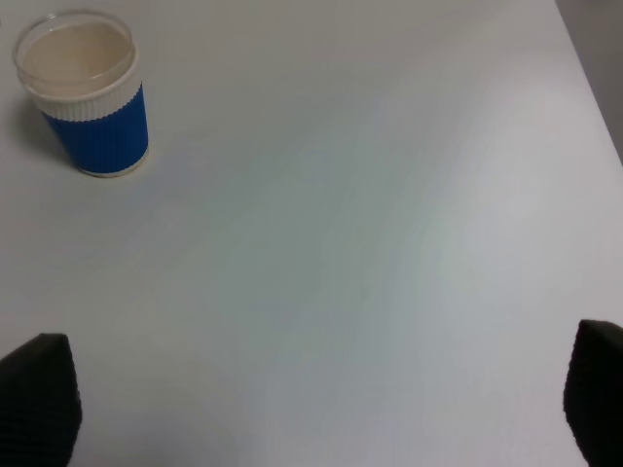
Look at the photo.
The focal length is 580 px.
Q1. In the approach direction, what's the distance between the fingertips and the blue cup at <86, 91>?
A1. About 270 mm.

Q2. Could you work out how far sideways the hand must move to line up with the blue cup at <86, 91>?
A2. Left: 140 mm.

